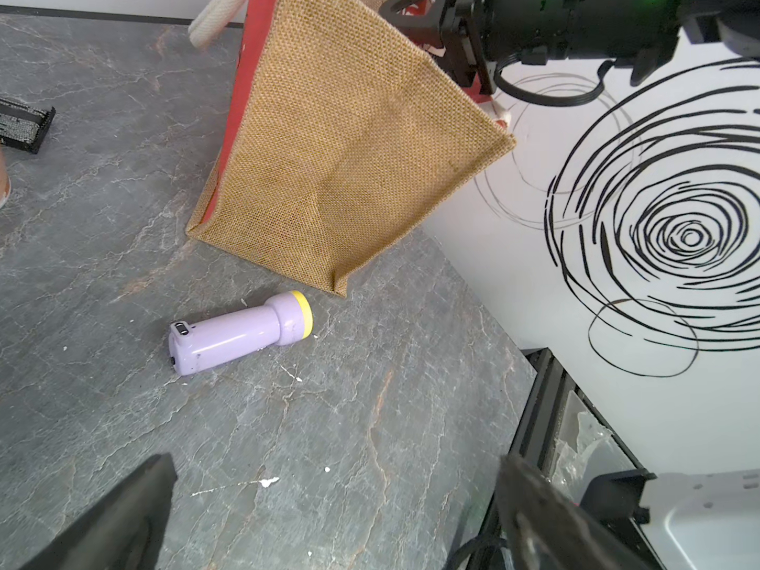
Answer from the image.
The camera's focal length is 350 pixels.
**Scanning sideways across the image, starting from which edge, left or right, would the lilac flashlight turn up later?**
Right

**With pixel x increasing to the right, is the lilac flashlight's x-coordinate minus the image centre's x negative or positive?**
Negative

